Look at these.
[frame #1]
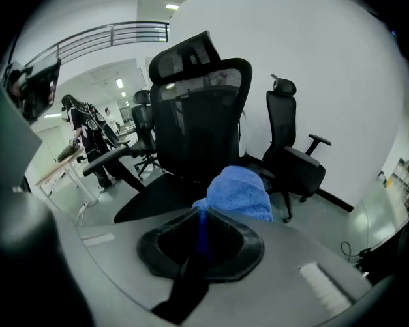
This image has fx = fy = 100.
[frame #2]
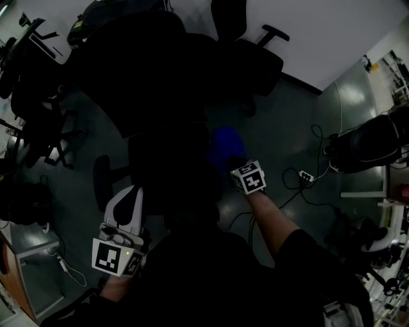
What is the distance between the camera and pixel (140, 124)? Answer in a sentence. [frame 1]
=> It's 42.9 inches away.
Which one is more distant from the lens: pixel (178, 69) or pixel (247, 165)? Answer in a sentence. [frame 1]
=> Pixel (247, 165) is farther.
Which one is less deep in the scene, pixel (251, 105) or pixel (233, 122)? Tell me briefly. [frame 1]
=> Pixel (233, 122), I think.
